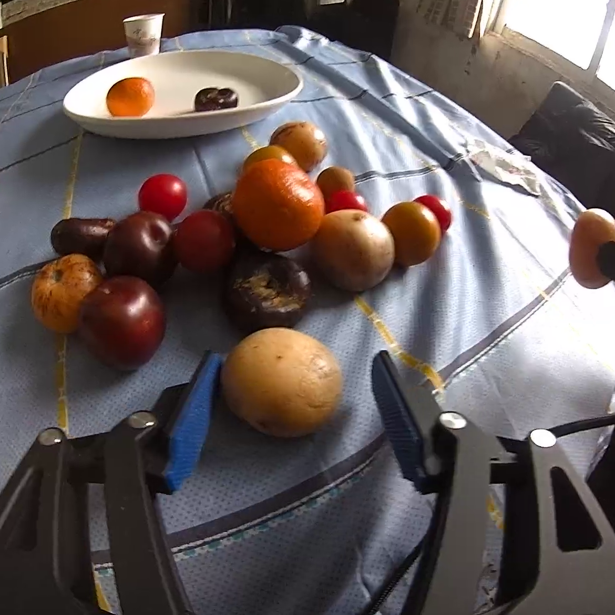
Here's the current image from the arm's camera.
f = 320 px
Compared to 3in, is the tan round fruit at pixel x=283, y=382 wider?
nope
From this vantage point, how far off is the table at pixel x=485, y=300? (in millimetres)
Looks like 175mm.
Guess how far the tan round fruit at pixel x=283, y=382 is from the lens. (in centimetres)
It's about 10.2cm away.
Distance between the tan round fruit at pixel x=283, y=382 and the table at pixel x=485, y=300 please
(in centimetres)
Estimated: 14.3cm.
